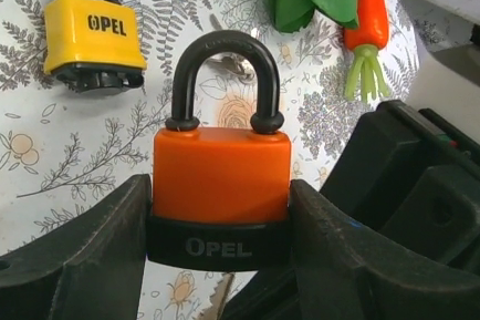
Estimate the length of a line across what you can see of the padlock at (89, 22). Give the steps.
Actual size ≈ 4.5 cm
Edges: (45, 22), (136, 22)
Apparent size = 136 - 45 = 91 px
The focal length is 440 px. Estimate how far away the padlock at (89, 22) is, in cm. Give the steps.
Distance = focal length * actual size / apparent size = 440 * 4.5 / 91 = 21.8 cm
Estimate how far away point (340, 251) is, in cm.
8.6
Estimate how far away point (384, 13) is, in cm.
41.5
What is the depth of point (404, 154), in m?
0.14
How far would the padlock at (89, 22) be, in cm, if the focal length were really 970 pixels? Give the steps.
Distance = focal length * actual size / apparent size = 970 * 4.5 / 91 = 48.0 cm
